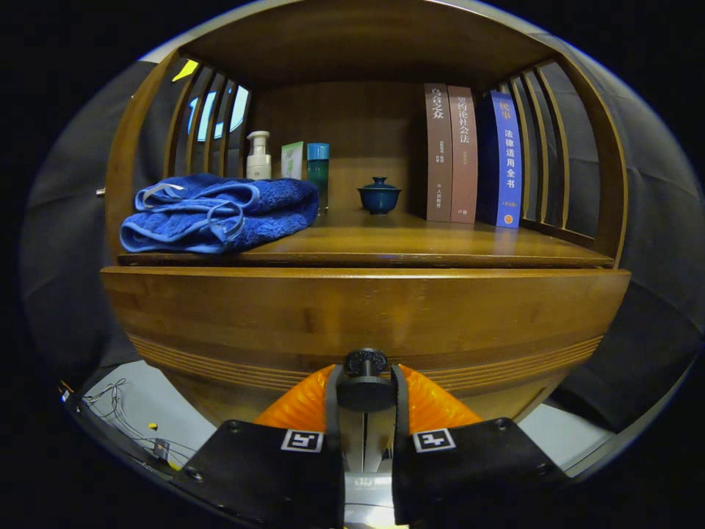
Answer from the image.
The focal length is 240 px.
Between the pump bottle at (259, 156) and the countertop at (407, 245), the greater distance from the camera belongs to the pump bottle.
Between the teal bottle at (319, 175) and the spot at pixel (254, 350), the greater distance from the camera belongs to the teal bottle at (319, 175).
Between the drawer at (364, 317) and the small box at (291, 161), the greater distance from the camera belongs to the small box.
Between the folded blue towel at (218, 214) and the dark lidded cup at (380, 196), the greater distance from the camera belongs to the dark lidded cup.
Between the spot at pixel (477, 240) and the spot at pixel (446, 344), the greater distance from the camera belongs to the spot at pixel (477, 240).
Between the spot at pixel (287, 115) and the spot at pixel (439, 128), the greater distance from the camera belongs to the spot at pixel (287, 115).
